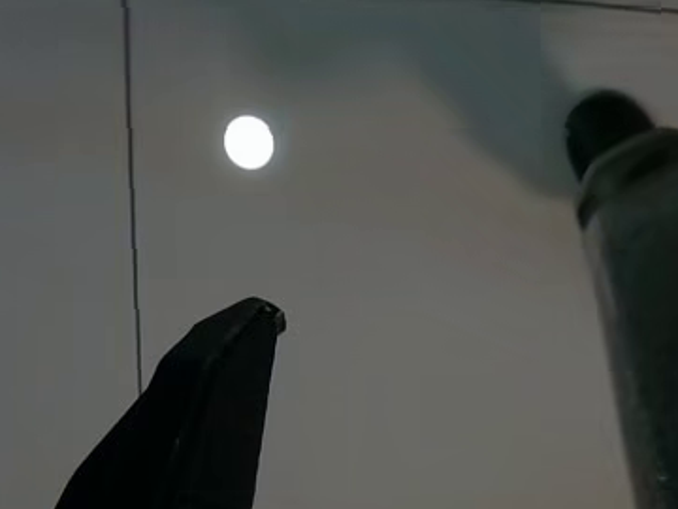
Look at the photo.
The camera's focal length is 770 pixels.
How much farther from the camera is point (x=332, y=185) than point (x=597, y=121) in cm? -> 9.4
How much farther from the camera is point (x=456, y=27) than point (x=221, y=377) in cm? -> 45.7
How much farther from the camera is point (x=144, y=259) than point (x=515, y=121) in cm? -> 10.0
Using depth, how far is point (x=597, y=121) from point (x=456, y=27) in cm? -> 12.3
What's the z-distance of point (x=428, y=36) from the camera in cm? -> 54.8
